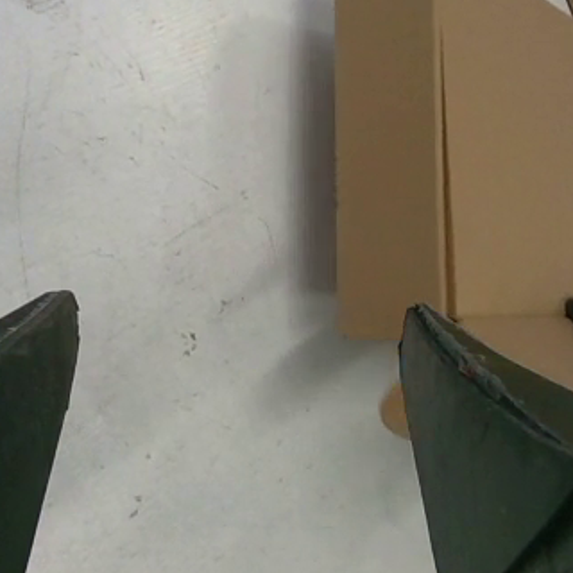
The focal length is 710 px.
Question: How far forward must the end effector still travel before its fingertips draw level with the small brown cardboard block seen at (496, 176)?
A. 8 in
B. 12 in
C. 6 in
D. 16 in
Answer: C.

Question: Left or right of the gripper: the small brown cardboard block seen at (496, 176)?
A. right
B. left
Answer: A.

